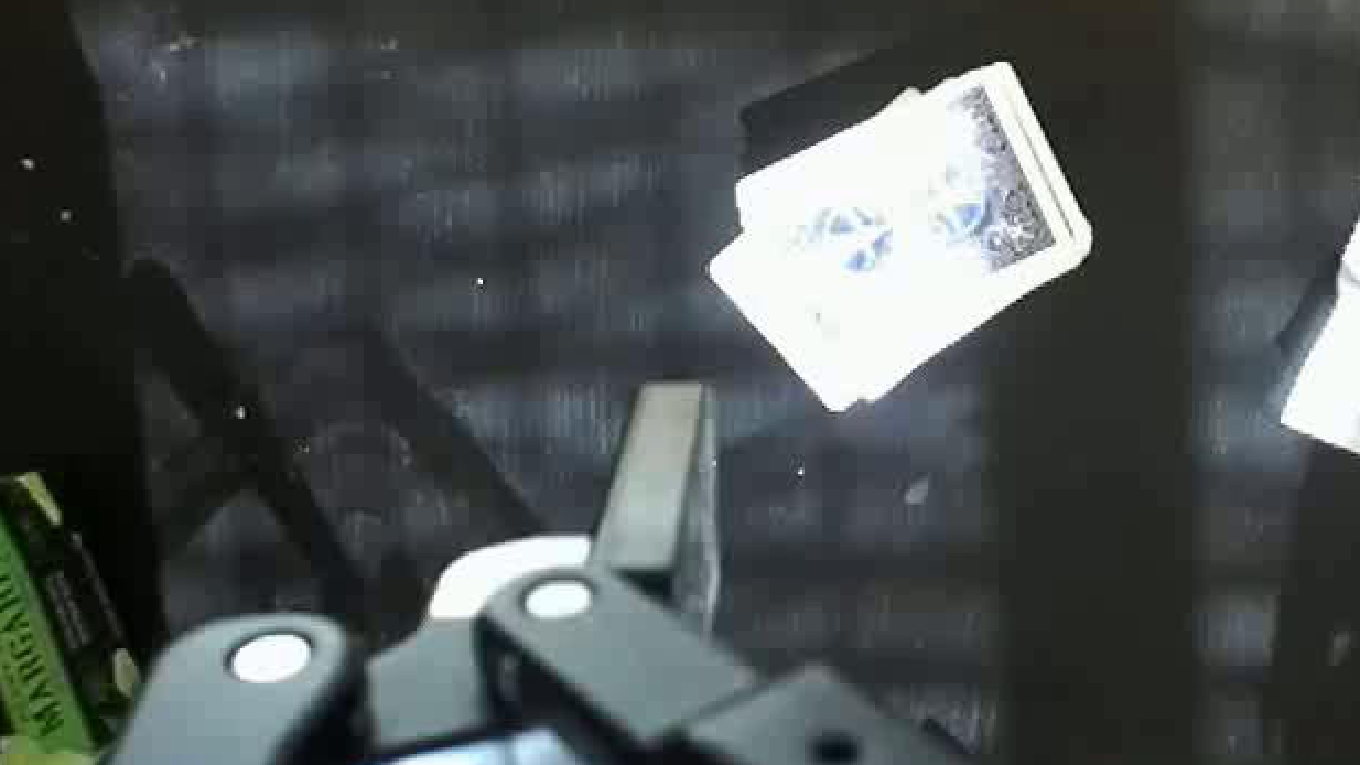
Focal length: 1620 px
> Give your best guess for how wide the cards @ (x=898, y=243) is. (Unit: inches)
3.1
> Longest side of the cards @ (x=898, y=243) — how long? (Unit: inches)
4.4
> Depth reading at the cards @ (x=898, y=243)? (Unit: inches)
20.1
